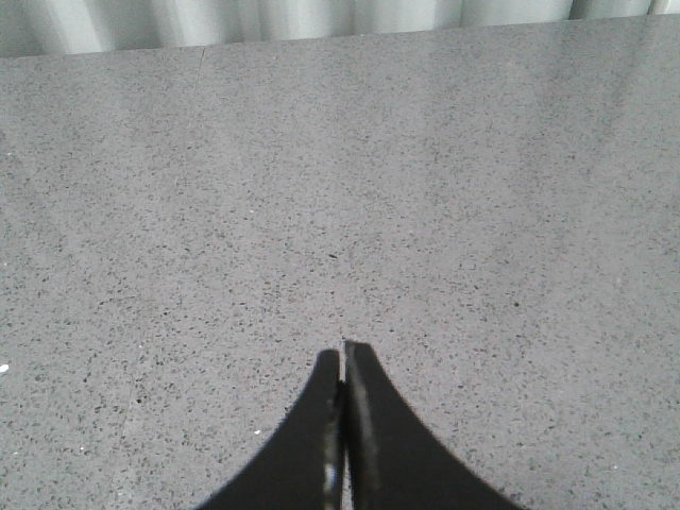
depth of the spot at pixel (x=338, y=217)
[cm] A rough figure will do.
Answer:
40
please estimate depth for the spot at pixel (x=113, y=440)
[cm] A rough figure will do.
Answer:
28
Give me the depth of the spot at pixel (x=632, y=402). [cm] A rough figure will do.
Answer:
29
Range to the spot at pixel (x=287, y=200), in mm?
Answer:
418
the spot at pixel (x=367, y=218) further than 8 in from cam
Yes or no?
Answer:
yes
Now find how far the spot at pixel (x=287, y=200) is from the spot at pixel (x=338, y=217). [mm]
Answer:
46
